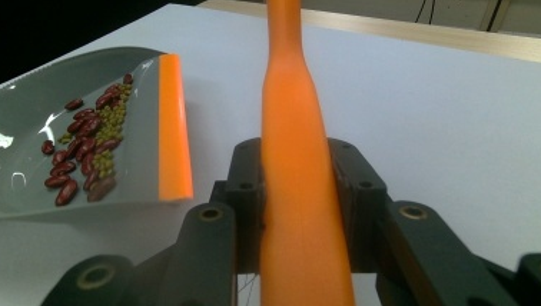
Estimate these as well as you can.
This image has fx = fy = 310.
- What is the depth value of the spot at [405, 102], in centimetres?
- approx. 26.6 cm
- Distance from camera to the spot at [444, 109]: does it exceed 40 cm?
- no
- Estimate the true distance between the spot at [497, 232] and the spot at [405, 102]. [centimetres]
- approx. 12.6 cm
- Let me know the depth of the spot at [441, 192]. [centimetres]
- approx. 19.7 cm
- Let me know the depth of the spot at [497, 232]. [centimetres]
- approx. 17.5 cm
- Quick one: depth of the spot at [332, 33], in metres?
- approx. 0.375 m
